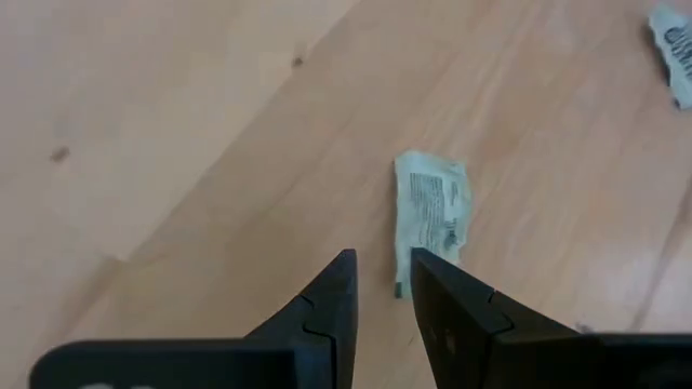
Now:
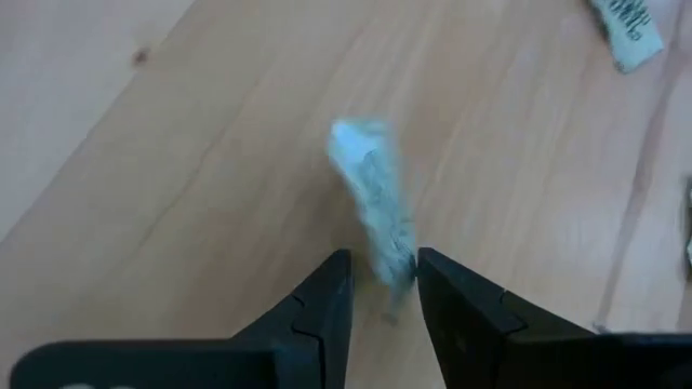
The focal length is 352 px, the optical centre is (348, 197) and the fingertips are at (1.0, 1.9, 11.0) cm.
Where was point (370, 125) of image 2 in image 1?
[439, 156]
